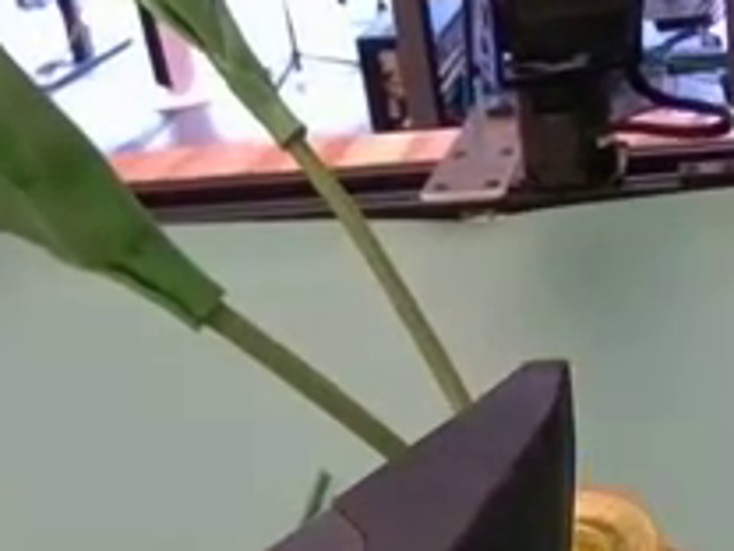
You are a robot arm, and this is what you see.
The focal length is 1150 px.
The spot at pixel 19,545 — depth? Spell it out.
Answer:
Forty-seven centimetres.
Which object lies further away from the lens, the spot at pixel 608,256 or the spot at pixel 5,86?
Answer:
The spot at pixel 608,256.
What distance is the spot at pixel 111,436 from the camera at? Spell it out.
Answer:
Fifty-three centimetres.
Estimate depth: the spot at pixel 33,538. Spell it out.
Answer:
Forty-seven centimetres.
